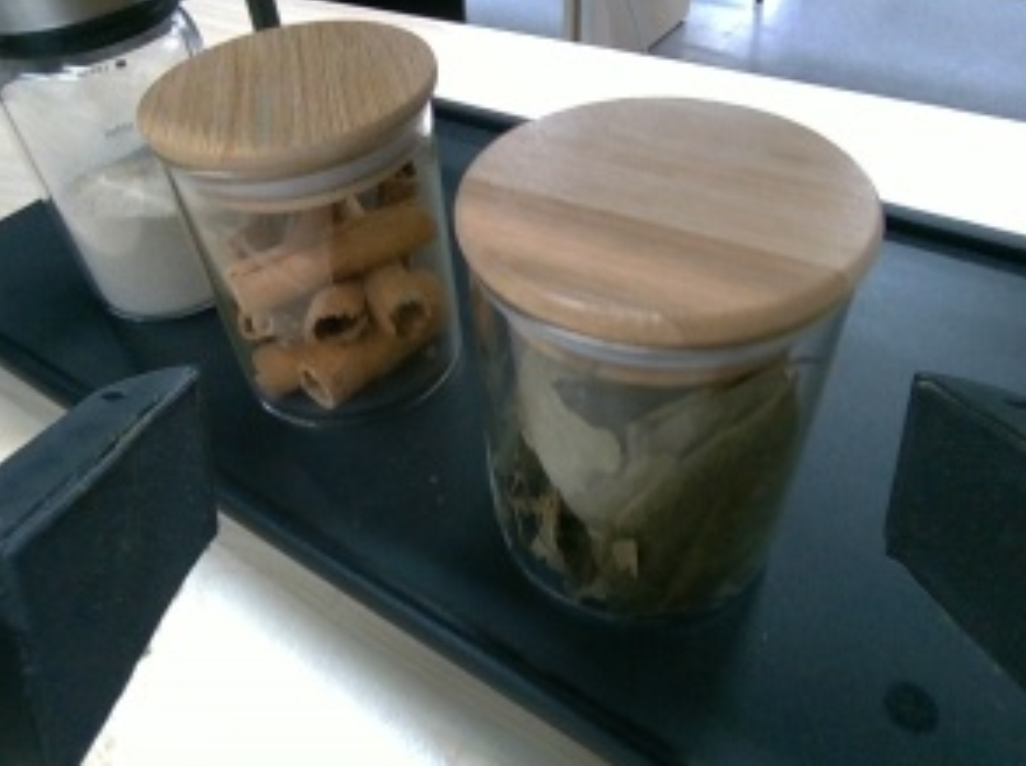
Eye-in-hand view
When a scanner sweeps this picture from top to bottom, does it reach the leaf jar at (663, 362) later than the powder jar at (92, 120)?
yes
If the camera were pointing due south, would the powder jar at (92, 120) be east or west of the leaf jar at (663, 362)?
east
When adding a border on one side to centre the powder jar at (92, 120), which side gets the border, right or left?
left
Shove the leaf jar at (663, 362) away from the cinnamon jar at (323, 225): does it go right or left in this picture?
right
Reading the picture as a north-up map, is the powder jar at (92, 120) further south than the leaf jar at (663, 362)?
no
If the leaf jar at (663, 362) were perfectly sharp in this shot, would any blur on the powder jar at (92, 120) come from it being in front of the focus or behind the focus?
behind the focus
